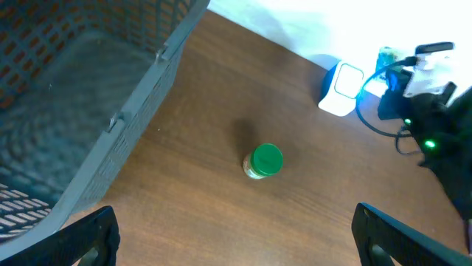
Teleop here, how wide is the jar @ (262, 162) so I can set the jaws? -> 6.0 cm
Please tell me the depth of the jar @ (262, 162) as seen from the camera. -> 49.1 cm
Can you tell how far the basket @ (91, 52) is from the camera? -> 54.6 cm
